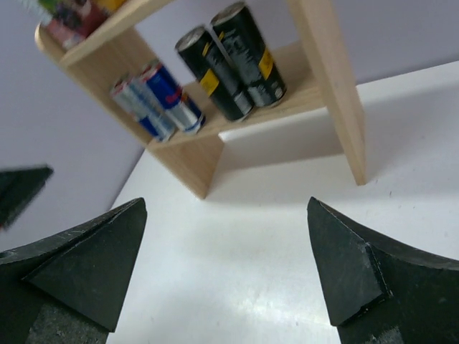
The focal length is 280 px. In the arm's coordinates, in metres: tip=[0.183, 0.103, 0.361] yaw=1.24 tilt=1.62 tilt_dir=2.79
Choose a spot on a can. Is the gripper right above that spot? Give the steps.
Can: at (234, 26)
Going straight down, the gripper lands at: (367, 341)
Gap right in the image ≈ -0.005 m
Gap up in the image ≈ 0.286 m
Image right, in the arm's axes = (cos(yaw), sin(yaw)) = (cos(1.24), sin(1.24)) = (0.325, 0.946)
Image up, in the arm's axes = (-sin(yaw), cos(yaw)) = (-0.946, 0.325)
Move = gap right · image right + gap up · image up = -0.005 · (0.325, 0.946) + 0.286 · (-0.946, 0.325) = (-0.272, 0.088) m
New position = tip + move = (0.183, 0.103) + (-0.272, 0.088) = (-0.089, 0.191) m
Length of the move = √((-0.272)² + 0.088²) = 0.286 m
Lined up (within 0.02 m)? 0.286 ≥ 0.02, so no
